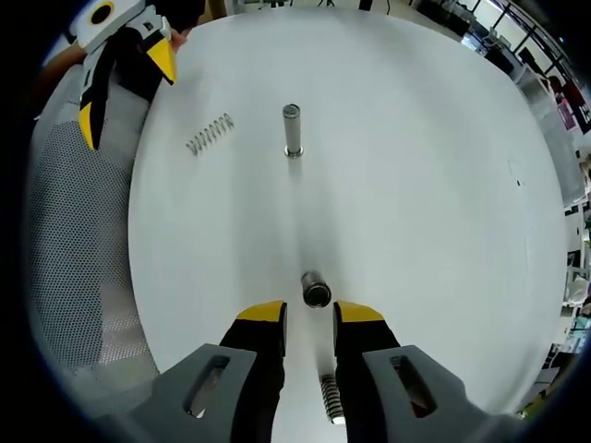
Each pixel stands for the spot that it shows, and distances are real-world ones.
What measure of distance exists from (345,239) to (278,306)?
0.275ft

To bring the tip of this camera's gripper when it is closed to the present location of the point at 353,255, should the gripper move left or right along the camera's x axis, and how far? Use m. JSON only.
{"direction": "right", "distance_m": 0.037}

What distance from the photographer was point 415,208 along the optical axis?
0.165 m

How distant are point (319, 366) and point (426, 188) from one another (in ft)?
0.651

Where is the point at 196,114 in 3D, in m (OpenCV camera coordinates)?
(-0.124, -0.122, 0.180)

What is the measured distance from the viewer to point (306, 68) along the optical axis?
0.194 meters

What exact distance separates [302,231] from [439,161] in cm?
17.1

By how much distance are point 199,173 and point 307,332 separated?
0.572 ft

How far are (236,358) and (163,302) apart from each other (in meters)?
0.145

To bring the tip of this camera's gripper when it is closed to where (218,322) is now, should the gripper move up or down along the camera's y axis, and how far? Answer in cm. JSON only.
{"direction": "down", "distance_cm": 2.9}

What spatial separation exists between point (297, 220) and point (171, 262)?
127 millimetres

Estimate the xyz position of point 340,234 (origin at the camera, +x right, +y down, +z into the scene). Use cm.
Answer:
(3.1, 1.3, 15.9)

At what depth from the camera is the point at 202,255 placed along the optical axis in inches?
6.04

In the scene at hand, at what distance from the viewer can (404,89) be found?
0.638ft

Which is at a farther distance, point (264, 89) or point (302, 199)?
point (264, 89)

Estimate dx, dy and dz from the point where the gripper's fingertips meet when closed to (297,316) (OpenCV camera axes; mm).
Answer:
(-8, 17, 21)

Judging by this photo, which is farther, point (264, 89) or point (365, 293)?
point (264, 89)

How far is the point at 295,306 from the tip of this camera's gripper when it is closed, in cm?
2.6

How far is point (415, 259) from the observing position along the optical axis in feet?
0.512

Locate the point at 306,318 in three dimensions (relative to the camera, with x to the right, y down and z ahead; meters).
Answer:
(0.002, 0.081, 0.146)

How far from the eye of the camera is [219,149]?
17.1 cm

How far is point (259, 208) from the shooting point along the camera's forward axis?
0.161 metres

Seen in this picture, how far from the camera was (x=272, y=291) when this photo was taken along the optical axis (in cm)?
15.0

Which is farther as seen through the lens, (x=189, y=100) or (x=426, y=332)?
(x=189, y=100)

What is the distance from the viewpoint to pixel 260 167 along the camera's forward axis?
168 millimetres
